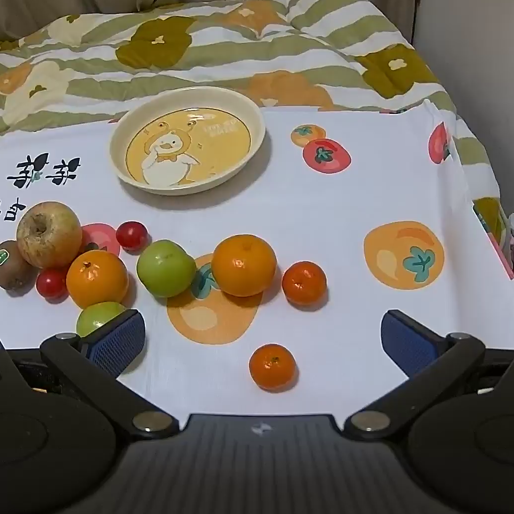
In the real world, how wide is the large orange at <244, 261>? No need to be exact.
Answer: 6 cm
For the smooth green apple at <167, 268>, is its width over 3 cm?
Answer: yes
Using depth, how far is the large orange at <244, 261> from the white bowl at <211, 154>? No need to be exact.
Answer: 19 cm
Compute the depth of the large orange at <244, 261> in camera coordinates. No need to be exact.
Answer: 32 cm
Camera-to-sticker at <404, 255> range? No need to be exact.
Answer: 36 cm
